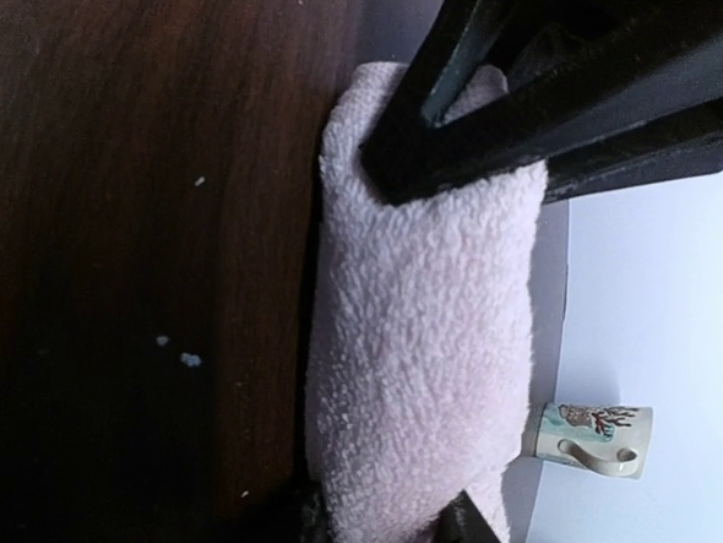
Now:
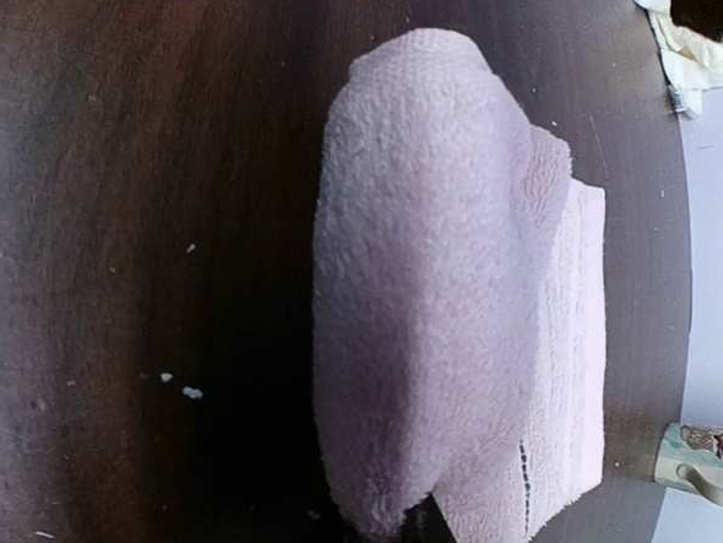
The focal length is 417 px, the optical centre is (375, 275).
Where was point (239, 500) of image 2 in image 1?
[233, 487]
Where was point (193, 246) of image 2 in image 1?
[202, 180]
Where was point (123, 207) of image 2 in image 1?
[129, 118]
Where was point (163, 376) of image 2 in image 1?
[159, 340]
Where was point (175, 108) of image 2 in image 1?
[199, 17]
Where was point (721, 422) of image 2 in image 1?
[595, 401]
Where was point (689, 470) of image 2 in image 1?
[570, 444]
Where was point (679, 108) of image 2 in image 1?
hidden
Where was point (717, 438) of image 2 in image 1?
[595, 415]
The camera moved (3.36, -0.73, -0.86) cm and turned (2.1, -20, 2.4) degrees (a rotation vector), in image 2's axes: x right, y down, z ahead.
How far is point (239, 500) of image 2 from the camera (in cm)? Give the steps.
Match in image 1: (233, 487)
Lens distortion: too large to triangulate
Depth ~ 8.9 cm
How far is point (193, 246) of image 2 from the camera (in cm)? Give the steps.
Match in image 1: (202, 180)
Lens distortion: too large to triangulate
Depth ~ 8.5 cm
